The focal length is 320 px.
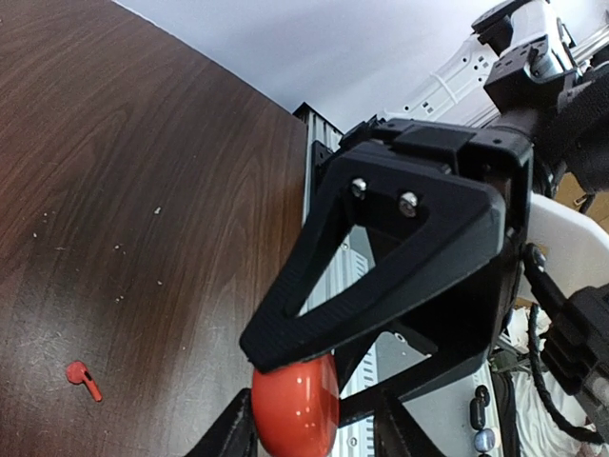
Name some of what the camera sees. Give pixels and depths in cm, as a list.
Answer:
- metal rail (308, 152): 56.1 cm
- small red stemmed earbud (84, 380): 17.0 cm

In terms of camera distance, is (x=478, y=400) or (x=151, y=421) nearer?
(x=151, y=421)

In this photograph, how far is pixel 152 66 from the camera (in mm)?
388

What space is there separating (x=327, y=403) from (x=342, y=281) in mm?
348

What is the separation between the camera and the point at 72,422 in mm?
153

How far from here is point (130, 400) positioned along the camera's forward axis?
0.191 metres

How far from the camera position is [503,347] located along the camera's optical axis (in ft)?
2.567

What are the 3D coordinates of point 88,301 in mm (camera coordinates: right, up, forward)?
(-175, -49, 205)

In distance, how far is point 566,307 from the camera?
0.074m

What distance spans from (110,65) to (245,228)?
0.297 metres

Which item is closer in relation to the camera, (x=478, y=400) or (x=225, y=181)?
(x=225, y=181)

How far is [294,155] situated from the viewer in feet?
1.712

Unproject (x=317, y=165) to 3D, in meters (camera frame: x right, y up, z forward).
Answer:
(0.008, 0.126, 0.542)

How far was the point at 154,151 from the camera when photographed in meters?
0.323

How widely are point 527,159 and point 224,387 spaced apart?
26.8 cm

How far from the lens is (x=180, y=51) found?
1.487 feet

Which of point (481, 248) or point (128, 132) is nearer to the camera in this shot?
point (481, 248)

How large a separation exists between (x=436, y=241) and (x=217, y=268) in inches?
10.50
